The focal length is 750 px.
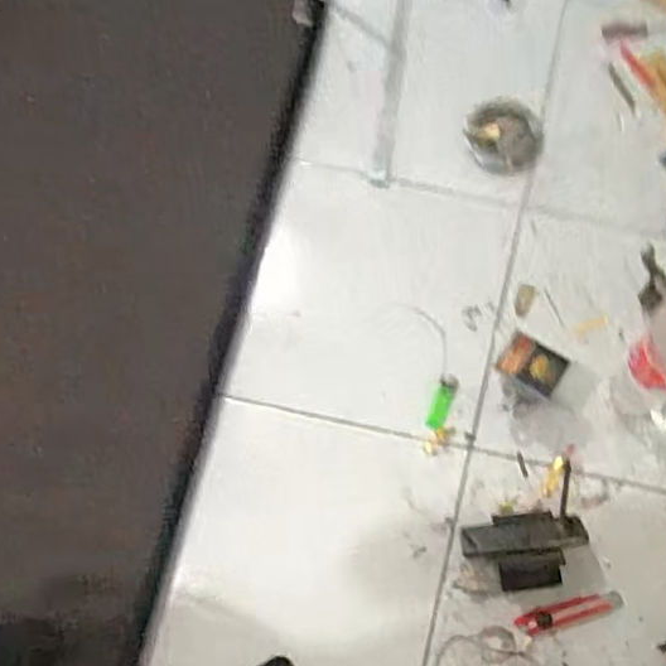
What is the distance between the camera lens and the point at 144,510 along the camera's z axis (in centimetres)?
113.9

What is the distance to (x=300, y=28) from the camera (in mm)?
1405

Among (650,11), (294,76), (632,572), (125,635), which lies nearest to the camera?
(632,572)

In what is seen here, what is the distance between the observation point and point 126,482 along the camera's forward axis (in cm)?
114.6

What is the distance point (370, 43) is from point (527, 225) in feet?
1.373

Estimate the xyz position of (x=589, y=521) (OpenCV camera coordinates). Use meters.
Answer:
(0.365, 0.267, 0.996)

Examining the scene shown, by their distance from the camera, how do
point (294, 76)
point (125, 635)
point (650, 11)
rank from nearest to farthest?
point (125, 635)
point (650, 11)
point (294, 76)

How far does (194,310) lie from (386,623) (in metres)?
0.561

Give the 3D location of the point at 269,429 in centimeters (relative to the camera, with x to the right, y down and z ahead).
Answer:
(-9.1, 14.8, 111.7)

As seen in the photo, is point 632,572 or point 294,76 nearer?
point 632,572

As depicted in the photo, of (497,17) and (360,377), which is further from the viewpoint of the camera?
(497,17)

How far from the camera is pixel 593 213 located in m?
1.187

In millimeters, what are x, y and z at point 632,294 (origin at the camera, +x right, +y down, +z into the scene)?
(464, -58, 1127)

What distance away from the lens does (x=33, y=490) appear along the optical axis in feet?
3.672

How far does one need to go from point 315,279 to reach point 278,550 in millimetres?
419

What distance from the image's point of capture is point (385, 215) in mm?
1214

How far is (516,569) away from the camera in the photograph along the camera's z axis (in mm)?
943

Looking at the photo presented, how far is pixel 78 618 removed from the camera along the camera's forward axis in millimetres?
1074

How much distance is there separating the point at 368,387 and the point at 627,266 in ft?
1.469

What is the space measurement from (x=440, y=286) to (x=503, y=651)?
0.546m

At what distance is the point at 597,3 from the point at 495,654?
114.5 cm

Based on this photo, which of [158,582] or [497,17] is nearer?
[158,582]

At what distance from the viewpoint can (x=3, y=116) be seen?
1747mm
